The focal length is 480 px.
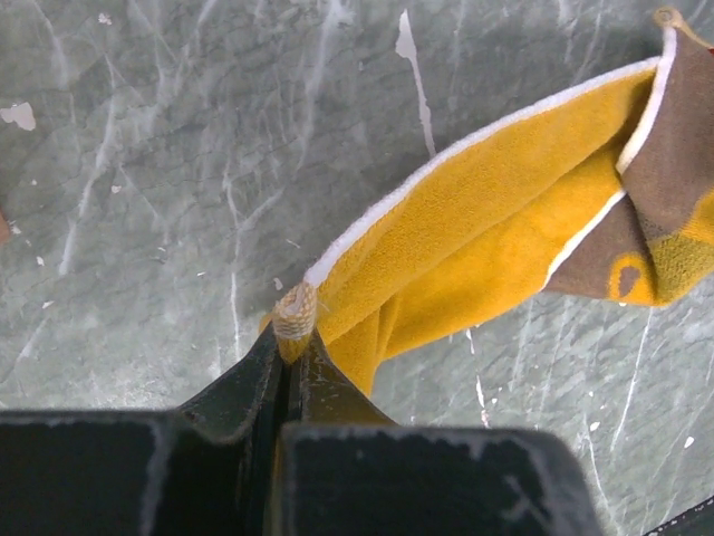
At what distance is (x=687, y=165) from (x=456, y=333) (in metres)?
0.153

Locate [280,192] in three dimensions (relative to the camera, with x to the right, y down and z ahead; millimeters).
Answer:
(-38, -37, 236)

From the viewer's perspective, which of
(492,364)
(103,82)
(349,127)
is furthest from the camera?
(492,364)

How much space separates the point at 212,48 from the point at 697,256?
11.38 inches

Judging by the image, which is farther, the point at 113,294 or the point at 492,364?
the point at 492,364

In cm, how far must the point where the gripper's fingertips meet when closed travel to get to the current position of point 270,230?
10.1

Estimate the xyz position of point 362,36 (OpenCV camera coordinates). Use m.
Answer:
(0.002, -0.111, 0.231)

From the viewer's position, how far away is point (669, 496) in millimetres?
418

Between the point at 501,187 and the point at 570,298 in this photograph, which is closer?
the point at 501,187

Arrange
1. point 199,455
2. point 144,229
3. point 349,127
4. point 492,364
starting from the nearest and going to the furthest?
point 199,455 → point 144,229 → point 349,127 → point 492,364

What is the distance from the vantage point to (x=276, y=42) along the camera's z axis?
217mm

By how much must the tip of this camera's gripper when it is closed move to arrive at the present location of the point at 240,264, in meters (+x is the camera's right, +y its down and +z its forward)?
(-0.040, -0.020, 0.089)

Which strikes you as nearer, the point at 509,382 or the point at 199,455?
the point at 199,455

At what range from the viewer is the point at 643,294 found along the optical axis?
0.315m

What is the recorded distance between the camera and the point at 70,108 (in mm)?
194

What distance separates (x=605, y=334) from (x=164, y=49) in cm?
32.0

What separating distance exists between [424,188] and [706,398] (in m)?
0.336

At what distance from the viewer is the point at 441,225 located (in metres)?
0.222

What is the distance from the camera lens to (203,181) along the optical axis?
0.221 m

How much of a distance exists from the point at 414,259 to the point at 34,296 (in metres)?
0.174

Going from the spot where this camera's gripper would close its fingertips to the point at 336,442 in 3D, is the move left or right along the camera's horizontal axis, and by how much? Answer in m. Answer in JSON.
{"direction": "right", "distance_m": 0.018}

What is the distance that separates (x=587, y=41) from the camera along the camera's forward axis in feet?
0.907

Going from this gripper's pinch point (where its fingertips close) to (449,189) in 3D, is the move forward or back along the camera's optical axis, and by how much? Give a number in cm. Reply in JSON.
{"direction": "forward", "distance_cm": 7.4}

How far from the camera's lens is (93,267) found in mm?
212

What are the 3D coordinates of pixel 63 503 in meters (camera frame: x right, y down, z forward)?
(-0.019, 0.015, 0.029)

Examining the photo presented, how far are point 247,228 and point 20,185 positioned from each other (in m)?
0.100

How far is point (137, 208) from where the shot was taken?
214 mm
